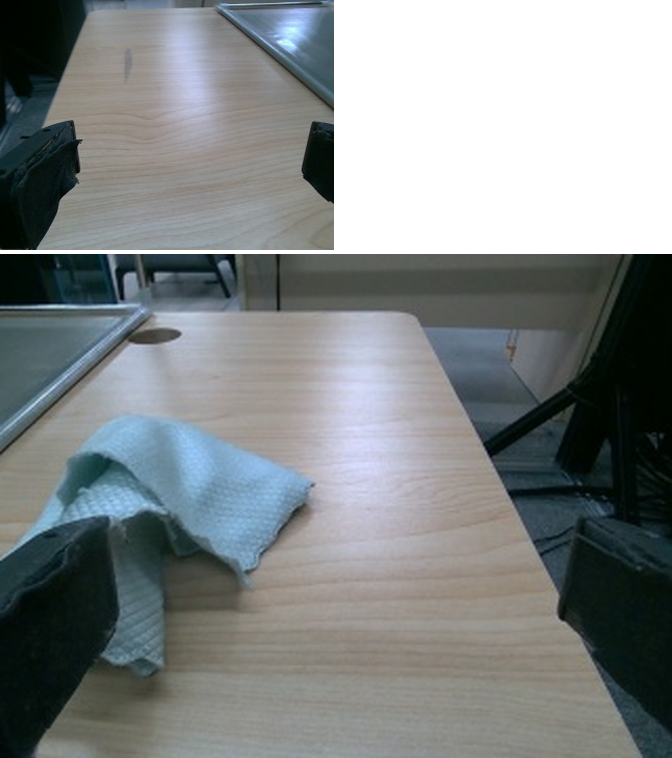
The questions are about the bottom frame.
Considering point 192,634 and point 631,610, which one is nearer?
point 631,610

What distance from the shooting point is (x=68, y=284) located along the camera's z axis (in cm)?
156.9

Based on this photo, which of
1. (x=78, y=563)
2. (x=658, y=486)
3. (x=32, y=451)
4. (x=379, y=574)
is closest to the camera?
(x=78, y=563)

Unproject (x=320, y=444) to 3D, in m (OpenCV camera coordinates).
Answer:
(-0.009, -0.035, 0.258)

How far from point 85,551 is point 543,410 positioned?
1480mm

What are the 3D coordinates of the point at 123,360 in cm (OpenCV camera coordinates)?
(-17.4, -12.0, 35.9)

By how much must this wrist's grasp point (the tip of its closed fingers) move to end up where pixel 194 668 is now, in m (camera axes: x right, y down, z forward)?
(-0.045, 0.045, 0.028)

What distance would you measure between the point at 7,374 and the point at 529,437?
5.157 feet

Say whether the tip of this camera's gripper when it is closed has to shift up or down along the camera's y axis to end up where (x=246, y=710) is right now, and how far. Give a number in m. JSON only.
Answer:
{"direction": "down", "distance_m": 0.054}

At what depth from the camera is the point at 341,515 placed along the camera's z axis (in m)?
0.207

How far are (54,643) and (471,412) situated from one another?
73.38 inches

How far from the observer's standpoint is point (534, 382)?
1945mm

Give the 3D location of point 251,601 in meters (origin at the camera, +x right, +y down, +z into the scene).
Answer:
(-0.031, 0.035, 0.164)

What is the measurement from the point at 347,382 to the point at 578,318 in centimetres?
157.5

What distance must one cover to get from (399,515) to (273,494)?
58 millimetres

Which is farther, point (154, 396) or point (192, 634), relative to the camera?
point (154, 396)

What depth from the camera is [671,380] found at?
1244mm

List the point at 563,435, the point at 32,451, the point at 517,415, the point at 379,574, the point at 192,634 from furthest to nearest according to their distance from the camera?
1. the point at 517,415
2. the point at 563,435
3. the point at 32,451
4. the point at 379,574
5. the point at 192,634

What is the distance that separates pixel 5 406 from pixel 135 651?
248 millimetres

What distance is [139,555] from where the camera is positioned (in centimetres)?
15.0

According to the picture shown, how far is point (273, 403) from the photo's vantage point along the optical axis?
0.977ft

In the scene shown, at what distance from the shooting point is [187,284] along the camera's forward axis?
3.488 meters

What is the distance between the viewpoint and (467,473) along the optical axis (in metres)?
0.240

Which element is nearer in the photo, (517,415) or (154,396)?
(154,396)

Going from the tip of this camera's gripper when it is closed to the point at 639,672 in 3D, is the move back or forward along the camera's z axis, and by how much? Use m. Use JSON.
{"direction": "back", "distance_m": 0.039}

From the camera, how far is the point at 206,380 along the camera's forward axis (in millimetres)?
327

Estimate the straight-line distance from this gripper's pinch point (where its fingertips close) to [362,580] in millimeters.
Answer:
68
